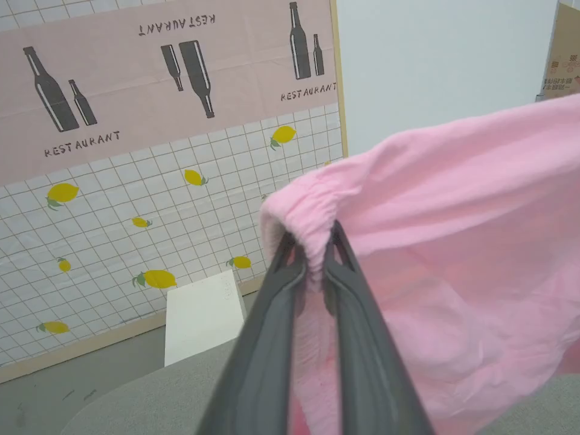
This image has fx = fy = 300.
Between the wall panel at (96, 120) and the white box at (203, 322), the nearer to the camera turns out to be the wall panel.
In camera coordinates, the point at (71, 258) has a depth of 84 centimeters.
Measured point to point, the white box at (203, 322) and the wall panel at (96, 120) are 60 centimeters apart.
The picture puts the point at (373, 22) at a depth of 95 centimeters.
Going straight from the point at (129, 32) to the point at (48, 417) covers 107 centimeters.
